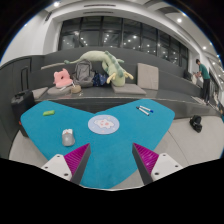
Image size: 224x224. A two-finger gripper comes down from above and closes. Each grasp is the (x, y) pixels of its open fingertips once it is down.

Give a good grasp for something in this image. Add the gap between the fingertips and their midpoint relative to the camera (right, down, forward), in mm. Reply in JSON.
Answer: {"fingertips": [[61, 138], [75, 137]], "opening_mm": 89, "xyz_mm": [-240, 145, 422]}

